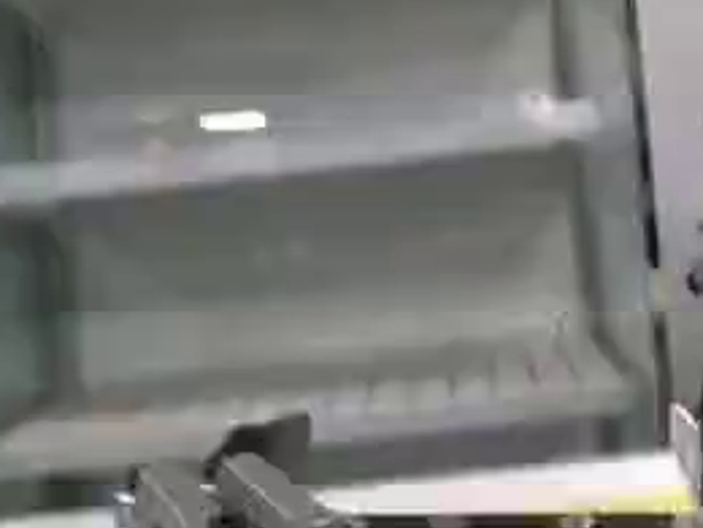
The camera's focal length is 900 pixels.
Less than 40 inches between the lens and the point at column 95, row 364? No.
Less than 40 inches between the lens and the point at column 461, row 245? No.
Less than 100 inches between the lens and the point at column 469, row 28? Yes.
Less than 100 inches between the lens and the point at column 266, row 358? Yes.
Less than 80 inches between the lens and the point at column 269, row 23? Yes.
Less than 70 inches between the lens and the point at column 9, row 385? Yes.
